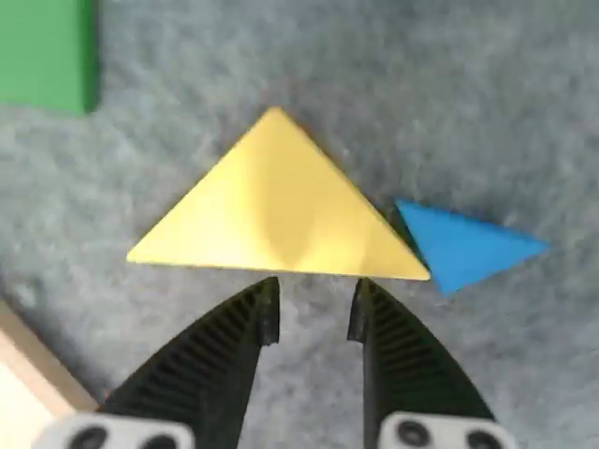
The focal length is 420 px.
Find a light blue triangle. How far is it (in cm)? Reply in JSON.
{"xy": [463, 245], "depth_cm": 12.9}
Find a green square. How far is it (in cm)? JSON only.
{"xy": [47, 50], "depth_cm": 11.4}
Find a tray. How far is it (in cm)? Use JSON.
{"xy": [33, 373], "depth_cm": 14.8}
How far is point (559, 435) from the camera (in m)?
0.162
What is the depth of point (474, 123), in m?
0.123
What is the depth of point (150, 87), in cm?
12.5
